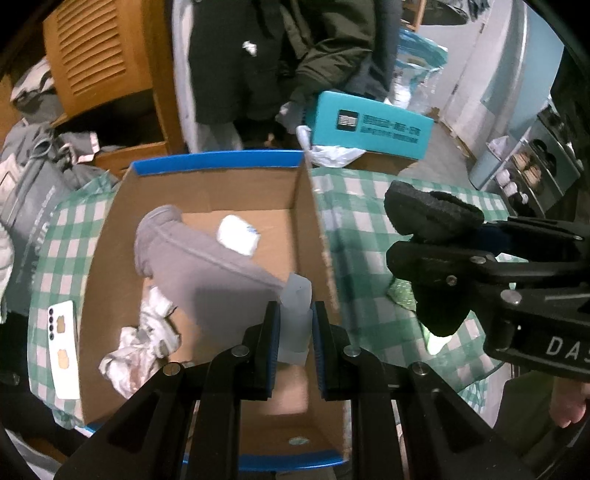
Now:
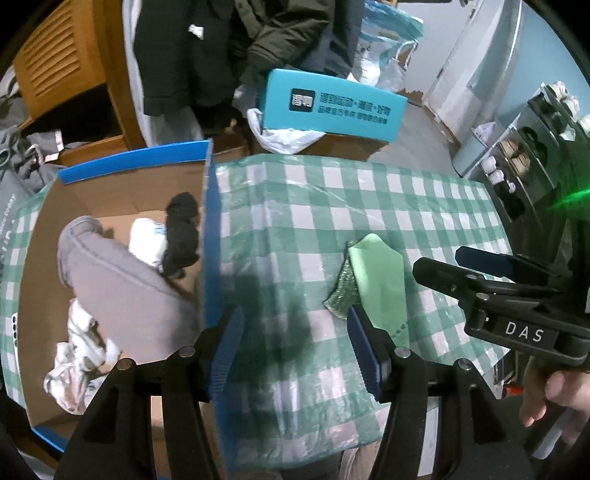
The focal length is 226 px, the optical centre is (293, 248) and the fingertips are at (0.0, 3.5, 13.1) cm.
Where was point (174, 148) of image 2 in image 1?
[265, 153]
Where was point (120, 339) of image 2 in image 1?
[210, 324]
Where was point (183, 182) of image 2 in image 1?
[270, 185]
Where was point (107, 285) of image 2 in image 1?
[199, 273]
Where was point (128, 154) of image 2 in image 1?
[212, 154]
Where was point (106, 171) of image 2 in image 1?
[188, 167]
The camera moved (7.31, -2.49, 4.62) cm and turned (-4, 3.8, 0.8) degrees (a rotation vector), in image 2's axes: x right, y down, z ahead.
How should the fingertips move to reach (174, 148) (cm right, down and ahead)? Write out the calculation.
Match in image 1: (265, 153)
Lens distortion: too large to triangulate
Depth ≈ 18.2 cm
Right of the camera ≈ -11.5 cm
Down from the camera ≈ -9.7 cm
Offset = (right, down, depth) - fingertips = (-11.5, -9.7, 18.2) - (0.0, 3.5, 13.1) = (-11.5, -13.2, 5.1) cm
Between the fingers? no
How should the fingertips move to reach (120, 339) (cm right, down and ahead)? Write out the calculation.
Match in image 1: (210, 324)
Lens distortion: too large to triangulate
Depth ≈ 16.1 cm
Right of the camera ≈ -17.2 cm
Down from the camera ≈ 8.9 cm
Offset = (right, down, depth) - fingertips = (-17.2, 8.9, 16.1) - (0.0, 3.5, 13.1) = (-17.2, 5.4, 3.0) cm
Between the fingers? no
